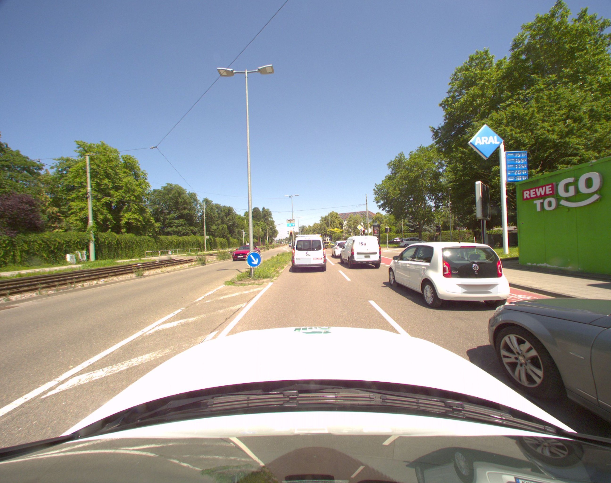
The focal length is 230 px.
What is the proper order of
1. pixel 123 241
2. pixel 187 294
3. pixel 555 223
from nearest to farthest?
pixel 187 294
pixel 555 223
pixel 123 241

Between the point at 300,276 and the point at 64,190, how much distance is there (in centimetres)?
3992

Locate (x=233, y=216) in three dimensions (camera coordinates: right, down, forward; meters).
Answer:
(-24.85, -7.70, 74.44)

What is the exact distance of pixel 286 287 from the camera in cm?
758

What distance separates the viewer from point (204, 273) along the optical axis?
12.4 m

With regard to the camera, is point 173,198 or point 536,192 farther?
point 173,198

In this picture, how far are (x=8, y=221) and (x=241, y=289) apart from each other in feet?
73.9

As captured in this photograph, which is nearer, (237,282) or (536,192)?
(237,282)

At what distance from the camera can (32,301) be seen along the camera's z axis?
7.08 m

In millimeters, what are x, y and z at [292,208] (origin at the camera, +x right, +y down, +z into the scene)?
(-2708, -4768, 35370)

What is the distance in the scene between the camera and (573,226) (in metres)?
8.31

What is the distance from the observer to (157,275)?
40.2 feet

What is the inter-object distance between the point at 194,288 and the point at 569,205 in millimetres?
13807

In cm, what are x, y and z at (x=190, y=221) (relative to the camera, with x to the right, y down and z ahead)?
(-2708, -424, 5178)

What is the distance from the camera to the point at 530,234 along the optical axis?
9968 millimetres

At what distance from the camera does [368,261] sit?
39.7 feet

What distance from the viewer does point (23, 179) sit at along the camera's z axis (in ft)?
108

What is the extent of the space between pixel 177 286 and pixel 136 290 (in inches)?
51.2

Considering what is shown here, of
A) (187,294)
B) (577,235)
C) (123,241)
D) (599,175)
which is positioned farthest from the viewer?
(123,241)

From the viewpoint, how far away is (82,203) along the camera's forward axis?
25.9 meters

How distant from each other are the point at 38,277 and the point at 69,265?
8.77m

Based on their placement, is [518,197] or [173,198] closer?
[518,197]

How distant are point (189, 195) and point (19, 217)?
1273 inches
